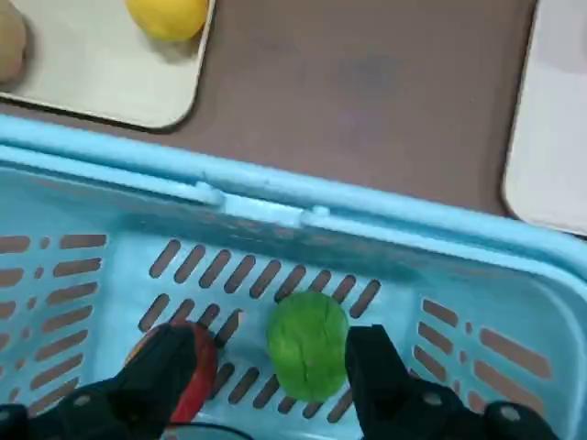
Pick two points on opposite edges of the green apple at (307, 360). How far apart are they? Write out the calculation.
True span: about 7.7 cm
Endpoints: (307, 291), (307, 402)
Span in the image = 402 - 291 = 111 px
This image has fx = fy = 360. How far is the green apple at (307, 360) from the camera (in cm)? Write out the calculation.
Distance = focal length * true span / span in the image = 360 * 7.7 / 111 = 25.0 cm
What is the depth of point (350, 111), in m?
0.31
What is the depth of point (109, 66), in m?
0.30
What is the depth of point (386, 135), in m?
0.31
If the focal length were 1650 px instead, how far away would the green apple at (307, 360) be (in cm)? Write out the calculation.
Distance = focal length * true span / span in the image = 1650 * 7.7 / 111 = 114.5 cm
